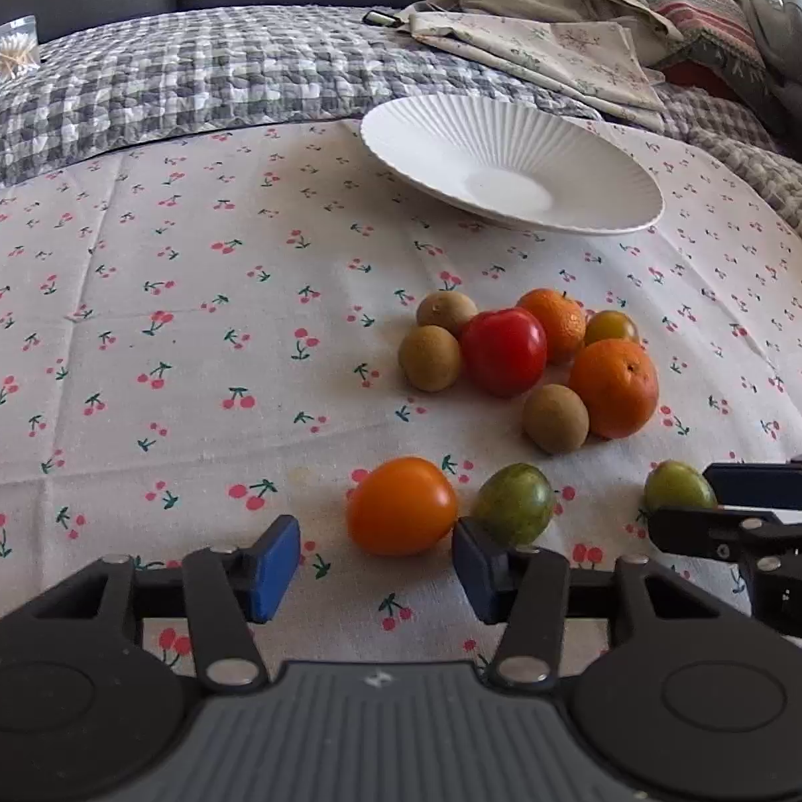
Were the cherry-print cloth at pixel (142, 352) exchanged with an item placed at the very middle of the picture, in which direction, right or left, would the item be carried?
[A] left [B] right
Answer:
A
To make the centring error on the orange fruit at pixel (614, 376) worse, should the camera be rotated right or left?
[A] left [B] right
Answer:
A
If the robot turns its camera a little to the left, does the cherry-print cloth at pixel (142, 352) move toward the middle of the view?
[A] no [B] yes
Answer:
B
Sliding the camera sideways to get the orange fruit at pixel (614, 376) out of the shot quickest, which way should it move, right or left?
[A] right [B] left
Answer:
B
